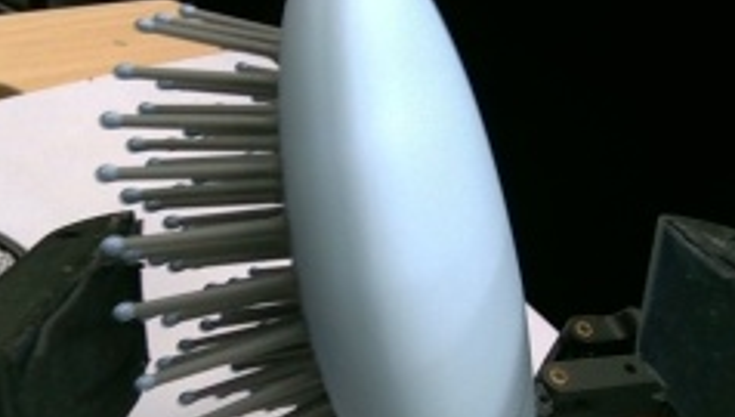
Give me the range from the camera to the spot at (x=121, y=369). Answer in cm.
8.9
What distance separates the spot at (x=97, y=347) from the camera? Answer in cm.
8.2
So how far away from us is the spot at (x=193, y=254) in this picture? Answer in cm.
8.1
How do the spot at (x=54, y=29) and the spot at (x=526, y=131) compare, which is closer to the camera?
spot at (x=54, y=29)
